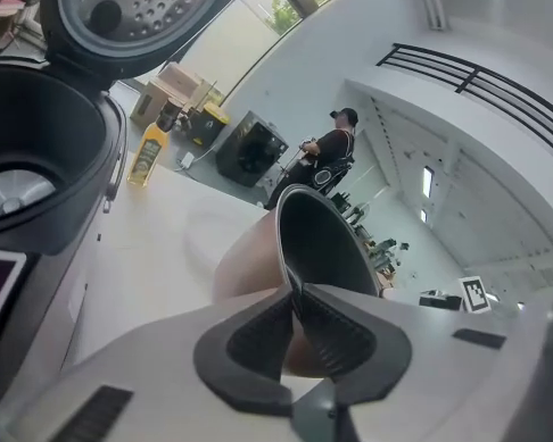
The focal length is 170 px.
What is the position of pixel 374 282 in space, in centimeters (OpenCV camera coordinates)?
(15.9, 10.6, 25.3)

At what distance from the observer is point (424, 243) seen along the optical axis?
14.633 feet

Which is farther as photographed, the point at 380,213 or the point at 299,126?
the point at 380,213

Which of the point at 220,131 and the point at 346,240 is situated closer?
the point at 346,240

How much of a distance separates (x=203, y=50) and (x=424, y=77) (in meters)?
3.25

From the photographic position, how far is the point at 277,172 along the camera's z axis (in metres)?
2.92

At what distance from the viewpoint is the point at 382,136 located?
3364mm

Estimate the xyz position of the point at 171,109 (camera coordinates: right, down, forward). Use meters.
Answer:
(-0.199, -0.197, 0.253)

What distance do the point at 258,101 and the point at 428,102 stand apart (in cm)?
233.0

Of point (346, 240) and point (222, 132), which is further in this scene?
point (222, 132)

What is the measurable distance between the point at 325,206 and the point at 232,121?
271.2cm

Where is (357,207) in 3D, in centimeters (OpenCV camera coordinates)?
(276.4, -42.5, 543.7)

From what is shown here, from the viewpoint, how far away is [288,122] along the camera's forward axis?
8.555 ft

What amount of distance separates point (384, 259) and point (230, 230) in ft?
18.53

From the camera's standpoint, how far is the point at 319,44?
171.5cm

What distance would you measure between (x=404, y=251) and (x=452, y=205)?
261.7cm

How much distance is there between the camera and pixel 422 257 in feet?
14.60

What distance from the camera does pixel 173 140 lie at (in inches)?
72.76

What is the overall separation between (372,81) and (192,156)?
9.030ft

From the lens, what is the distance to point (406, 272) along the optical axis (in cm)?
469.2

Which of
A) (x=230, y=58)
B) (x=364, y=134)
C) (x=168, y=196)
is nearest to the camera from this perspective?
(x=168, y=196)

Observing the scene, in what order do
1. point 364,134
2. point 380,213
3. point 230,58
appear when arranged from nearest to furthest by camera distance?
1. point 230,58
2. point 364,134
3. point 380,213

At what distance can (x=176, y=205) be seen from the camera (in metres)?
0.40
